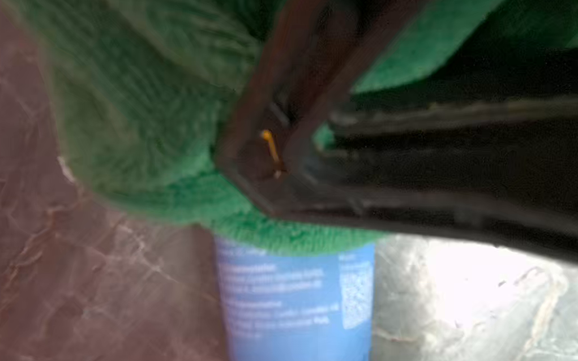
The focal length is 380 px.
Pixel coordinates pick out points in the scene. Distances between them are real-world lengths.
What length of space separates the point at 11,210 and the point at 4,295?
2.2cm

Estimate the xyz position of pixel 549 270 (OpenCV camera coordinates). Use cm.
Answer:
(6.4, 2.1, 9.0)

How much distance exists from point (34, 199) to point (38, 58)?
0.107 ft

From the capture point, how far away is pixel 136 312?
0.328 ft

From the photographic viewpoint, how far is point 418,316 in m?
0.093

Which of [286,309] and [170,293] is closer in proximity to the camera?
[286,309]

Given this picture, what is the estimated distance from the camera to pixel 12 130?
9.8 cm

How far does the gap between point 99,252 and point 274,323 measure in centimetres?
5.4

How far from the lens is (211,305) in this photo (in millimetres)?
98

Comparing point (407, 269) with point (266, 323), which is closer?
point (266, 323)

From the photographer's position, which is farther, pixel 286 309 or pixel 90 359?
pixel 90 359

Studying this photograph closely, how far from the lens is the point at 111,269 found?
9.9 cm

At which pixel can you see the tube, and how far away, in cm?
(295,308), 7.0 cm

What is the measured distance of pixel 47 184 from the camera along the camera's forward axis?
9.9 cm

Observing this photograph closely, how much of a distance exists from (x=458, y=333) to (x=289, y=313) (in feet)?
0.162

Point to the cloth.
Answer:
(131, 24)

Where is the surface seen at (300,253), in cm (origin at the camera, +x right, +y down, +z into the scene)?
(0.2, 1.3, 7.0)

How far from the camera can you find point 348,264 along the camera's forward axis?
73 mm

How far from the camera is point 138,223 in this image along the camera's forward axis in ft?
0.320
